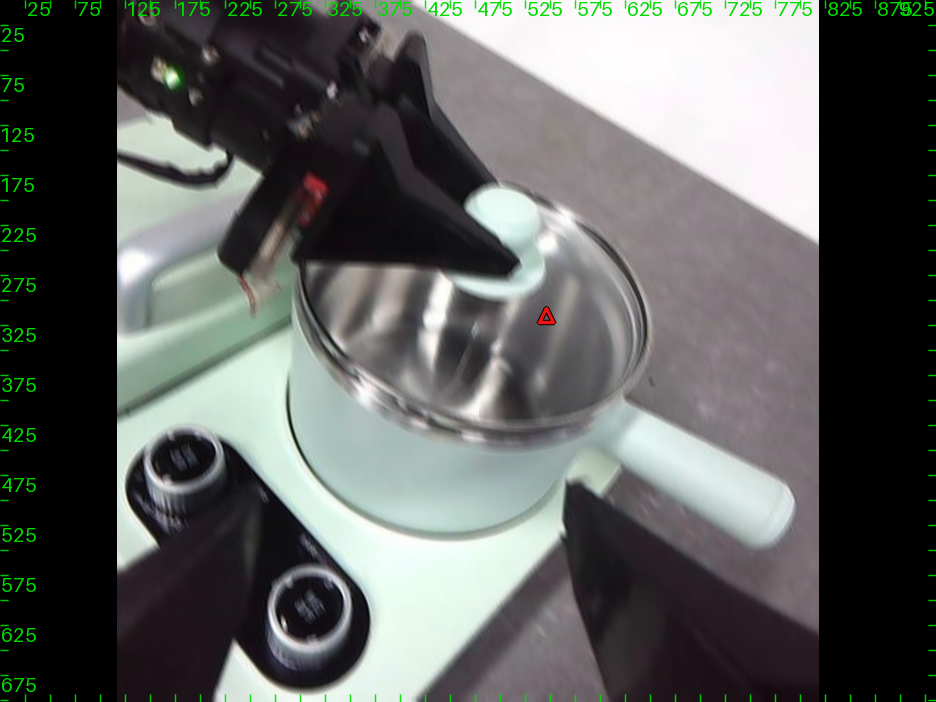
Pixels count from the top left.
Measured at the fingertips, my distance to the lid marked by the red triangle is 222 mm.
